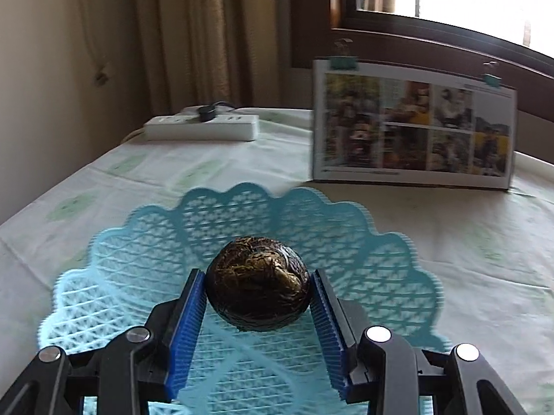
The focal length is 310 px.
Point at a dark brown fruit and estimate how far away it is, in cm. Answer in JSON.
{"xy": [257, 284], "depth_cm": 10.5}
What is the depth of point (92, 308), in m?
0.16
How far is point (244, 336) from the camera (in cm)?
17.9
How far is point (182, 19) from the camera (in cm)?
65.4
